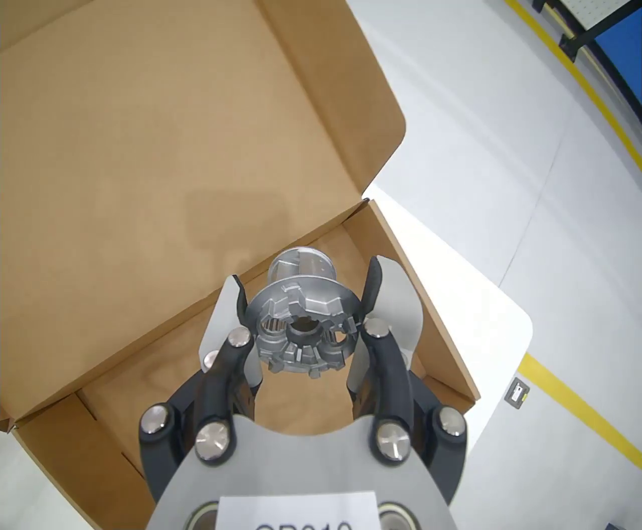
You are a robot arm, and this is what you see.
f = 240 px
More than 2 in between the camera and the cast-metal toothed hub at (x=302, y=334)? Yes.
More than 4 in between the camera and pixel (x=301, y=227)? Yes.
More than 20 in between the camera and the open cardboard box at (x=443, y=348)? No.
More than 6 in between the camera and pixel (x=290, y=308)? No.
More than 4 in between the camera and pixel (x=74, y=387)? Yes.
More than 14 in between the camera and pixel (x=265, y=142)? No.
